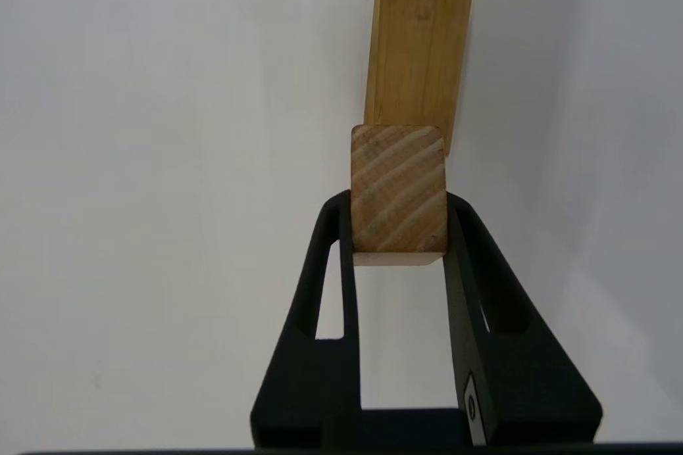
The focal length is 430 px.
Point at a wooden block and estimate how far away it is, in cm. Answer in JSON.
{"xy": [399, 192], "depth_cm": 11.2}
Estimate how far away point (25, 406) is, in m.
0.329
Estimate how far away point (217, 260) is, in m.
0.245
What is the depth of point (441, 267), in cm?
23.2
